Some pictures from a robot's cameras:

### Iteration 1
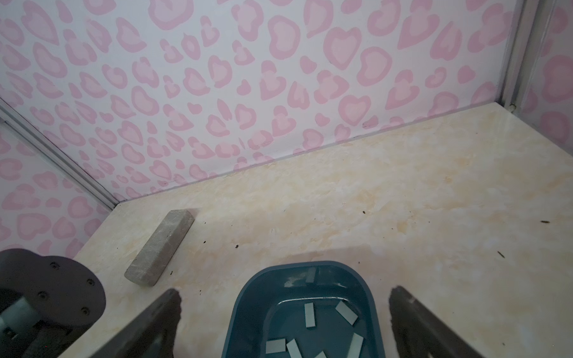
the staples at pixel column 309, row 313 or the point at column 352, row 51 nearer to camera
staples at pixel column 309, row 313
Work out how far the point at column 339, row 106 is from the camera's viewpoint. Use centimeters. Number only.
50.8
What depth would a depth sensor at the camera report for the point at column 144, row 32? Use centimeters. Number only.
45.1
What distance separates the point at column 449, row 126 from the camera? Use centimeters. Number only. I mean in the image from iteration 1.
43.5

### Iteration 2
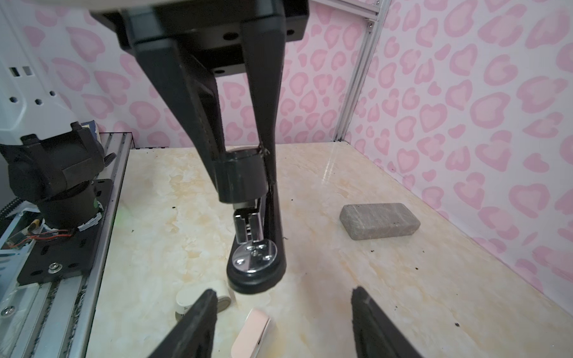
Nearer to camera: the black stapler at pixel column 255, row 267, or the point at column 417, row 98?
black stapler at pixel column 255, row 267
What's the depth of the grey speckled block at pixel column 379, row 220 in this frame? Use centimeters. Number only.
43.8
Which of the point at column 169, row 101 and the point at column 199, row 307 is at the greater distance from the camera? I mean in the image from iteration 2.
point at column 169, row 101

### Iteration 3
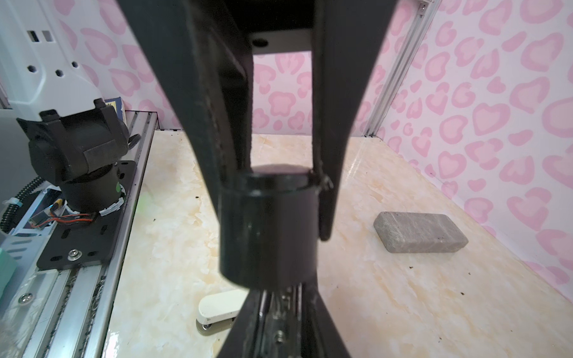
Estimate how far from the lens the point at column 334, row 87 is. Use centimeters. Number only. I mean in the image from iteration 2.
78.7
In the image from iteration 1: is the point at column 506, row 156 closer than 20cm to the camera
no

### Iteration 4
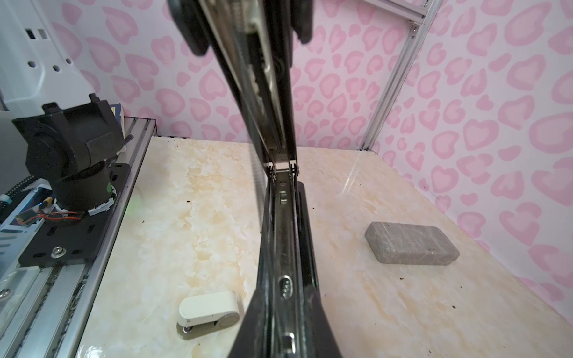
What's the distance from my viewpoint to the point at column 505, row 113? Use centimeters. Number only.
48.6
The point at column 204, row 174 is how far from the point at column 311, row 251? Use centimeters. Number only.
41.0
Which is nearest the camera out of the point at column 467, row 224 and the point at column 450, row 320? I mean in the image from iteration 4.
point at column 450, row 320
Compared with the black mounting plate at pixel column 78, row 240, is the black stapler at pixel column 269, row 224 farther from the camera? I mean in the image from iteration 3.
no
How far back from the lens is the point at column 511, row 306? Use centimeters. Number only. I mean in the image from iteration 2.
37.7
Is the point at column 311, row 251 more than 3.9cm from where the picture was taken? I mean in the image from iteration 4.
yes
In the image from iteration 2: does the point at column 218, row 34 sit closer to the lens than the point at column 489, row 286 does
yes
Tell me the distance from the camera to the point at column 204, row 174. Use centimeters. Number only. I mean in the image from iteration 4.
45.1
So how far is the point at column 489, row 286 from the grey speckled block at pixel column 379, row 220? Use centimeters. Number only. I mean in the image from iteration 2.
21.8
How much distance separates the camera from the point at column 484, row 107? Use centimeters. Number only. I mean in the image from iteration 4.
52.1
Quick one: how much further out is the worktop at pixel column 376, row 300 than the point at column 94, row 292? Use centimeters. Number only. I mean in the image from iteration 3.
6.6
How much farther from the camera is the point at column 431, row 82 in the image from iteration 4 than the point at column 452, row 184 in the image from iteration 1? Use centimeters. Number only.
29.1
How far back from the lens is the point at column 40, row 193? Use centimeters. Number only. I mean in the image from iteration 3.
31.7
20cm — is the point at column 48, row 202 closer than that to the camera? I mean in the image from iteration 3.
no
